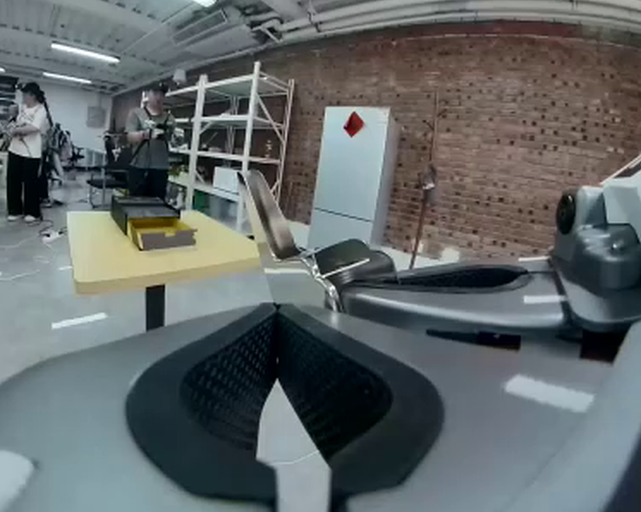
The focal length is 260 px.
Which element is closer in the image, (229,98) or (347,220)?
(347,220)

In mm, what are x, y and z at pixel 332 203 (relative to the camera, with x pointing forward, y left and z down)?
(3662, -183, -741)

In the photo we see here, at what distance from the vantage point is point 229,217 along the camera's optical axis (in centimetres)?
593.7

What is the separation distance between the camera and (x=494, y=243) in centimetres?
367.9

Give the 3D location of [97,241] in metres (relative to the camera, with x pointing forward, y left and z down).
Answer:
(1.092, 1.180, -0.008)

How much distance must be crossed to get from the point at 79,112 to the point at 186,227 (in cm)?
1202.4

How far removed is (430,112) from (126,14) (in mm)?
7128

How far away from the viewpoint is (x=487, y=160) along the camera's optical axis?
3.420 metres

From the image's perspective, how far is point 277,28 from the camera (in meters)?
3.664

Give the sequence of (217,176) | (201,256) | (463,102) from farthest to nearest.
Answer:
(217,176), (463,102), (201,256)

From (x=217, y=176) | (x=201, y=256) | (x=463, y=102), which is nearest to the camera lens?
(x=201, y=256)

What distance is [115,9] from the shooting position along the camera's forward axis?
2917mm

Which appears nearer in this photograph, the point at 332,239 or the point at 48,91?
the point at 332,239

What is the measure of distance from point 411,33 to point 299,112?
8.686ft

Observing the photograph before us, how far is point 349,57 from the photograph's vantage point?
12.854ft

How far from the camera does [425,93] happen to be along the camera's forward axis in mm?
3561

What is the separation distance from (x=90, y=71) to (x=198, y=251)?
477.21 inches

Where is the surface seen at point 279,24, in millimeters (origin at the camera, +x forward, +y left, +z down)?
(3616, 674, -4407)

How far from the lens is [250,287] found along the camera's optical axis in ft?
12.615

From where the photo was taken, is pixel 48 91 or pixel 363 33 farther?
pixel 48 91

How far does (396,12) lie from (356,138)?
91.92 inches

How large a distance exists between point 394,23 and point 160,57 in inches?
324.92

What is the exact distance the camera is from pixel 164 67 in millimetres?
6777
